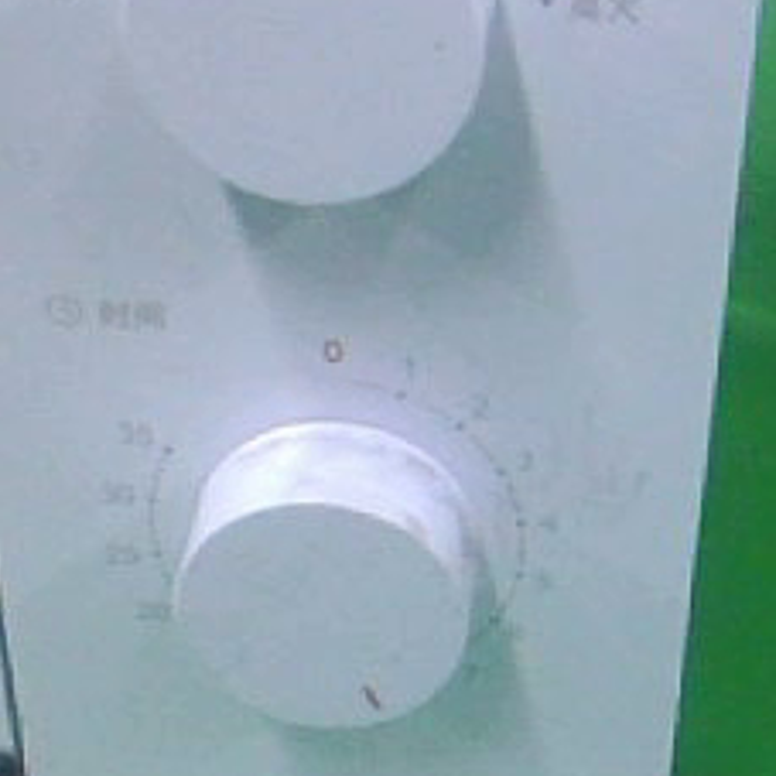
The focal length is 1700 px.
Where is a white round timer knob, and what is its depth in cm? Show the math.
Position in the image: (333, 569)
Edge pixels: (288, 721), (381, 431)
Size in pixels = √((381 - 288)² + (721 - 431)²) = 305 px
Real size ≈ 3.9 cm
Depth = focal length × real size / size in pixels = 1700 × 3.9 / 305 = 21.7 cm
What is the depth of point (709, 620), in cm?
38.1
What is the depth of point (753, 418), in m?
0.454
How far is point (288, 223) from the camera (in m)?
0.198
